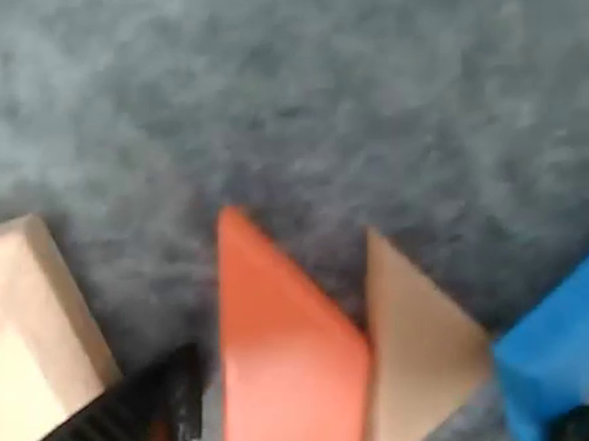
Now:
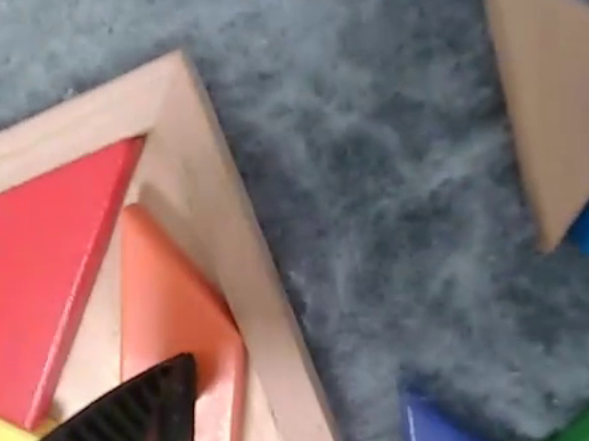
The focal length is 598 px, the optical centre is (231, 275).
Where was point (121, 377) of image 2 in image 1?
out of view
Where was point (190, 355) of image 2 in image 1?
out of view
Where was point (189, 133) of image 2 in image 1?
[27, 308]
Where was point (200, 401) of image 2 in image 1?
out of view
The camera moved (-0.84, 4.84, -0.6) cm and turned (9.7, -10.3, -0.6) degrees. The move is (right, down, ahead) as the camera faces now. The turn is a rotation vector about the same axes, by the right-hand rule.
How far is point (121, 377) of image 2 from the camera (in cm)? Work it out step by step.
Same point in image 1: out of view, so can't triangulate
Depth ~ 13.1 cm
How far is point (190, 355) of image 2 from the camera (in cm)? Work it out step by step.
Same point in image 1: out of view, so can't triangulate
Depth ~ 12.4 cm
